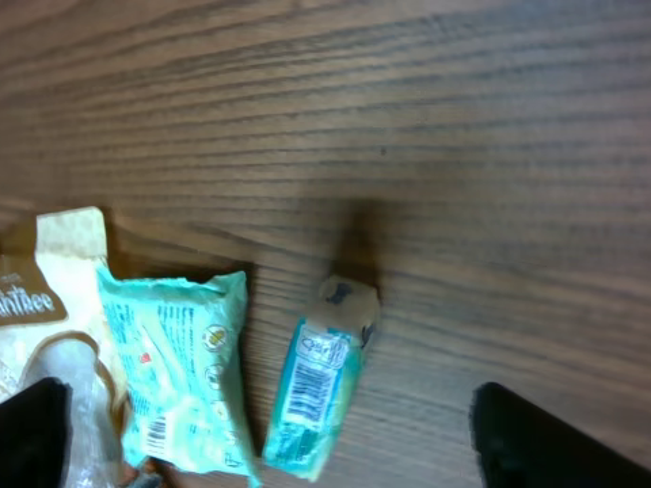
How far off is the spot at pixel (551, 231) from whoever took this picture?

~18.4 cm

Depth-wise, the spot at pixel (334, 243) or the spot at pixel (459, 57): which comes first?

The spot at pixel (459, 57)

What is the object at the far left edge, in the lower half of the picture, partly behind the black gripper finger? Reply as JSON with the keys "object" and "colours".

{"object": "packet", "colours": ["cream", "brown", "grey"]}

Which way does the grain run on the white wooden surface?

The wooden surface is brown, not white, and its grain runs roughly from side to side.

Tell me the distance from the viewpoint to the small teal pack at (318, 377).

~16.5 cm

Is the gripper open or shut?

Open, with its fingers apart

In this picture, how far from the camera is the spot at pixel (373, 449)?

~23.0 cm

